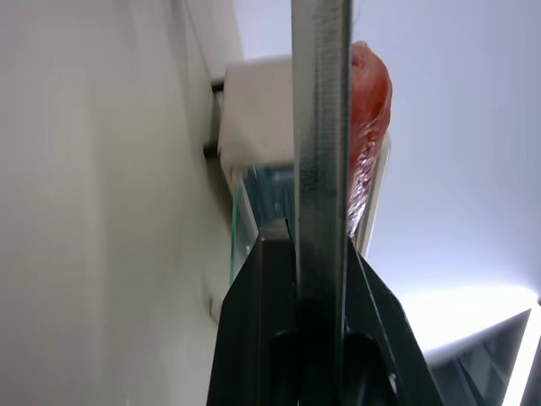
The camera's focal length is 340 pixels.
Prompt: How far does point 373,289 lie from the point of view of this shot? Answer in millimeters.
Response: 67

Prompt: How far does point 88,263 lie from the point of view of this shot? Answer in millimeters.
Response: 152

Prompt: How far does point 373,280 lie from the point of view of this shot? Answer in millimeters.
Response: 69

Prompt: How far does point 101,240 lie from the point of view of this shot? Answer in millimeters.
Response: 162

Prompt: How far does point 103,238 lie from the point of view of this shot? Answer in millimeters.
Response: 163

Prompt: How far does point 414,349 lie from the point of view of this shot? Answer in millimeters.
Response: 60

